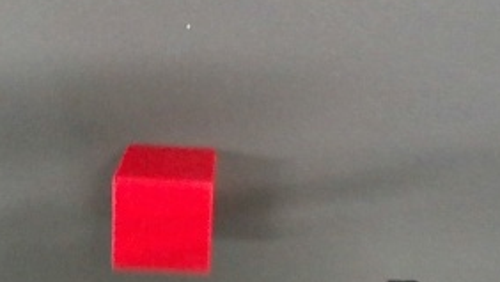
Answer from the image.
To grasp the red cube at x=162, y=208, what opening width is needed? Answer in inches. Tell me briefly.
1.4 inches, roughly.
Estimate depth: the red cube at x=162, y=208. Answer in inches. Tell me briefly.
Somewhere near 9.3 inches.
